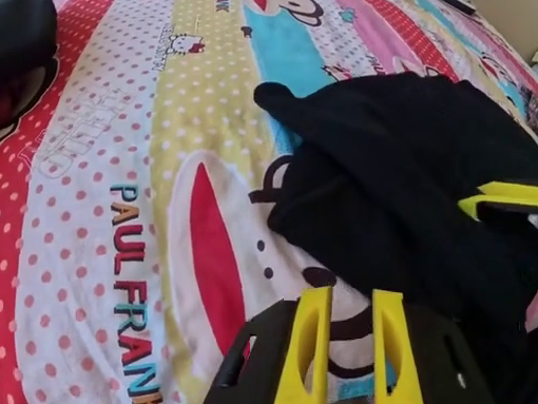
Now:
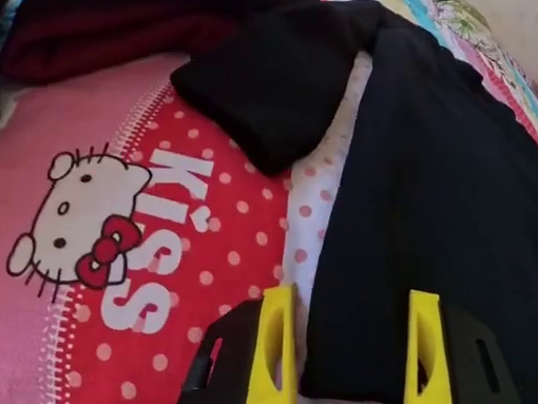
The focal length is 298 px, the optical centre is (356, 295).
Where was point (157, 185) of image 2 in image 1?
out of view
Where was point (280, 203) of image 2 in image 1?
[13, 233]
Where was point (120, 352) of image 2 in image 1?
out of view
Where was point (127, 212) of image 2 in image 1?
out of view
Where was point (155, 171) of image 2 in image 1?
out of view
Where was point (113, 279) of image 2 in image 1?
out of view
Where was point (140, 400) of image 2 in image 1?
out of view
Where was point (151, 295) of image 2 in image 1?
out of view
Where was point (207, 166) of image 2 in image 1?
out of view
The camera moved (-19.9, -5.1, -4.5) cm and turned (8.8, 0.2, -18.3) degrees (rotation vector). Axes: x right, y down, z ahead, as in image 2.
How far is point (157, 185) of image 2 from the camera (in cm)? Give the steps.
Same point in image 1: out of view, so can't triangulate
Depth by eye ≈ 15.2 cm
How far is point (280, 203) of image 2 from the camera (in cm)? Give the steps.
Same point in image 1: (13, 233)
Lens distortion: too large to triangulate
Depth by eye ≈ 19.3 cm
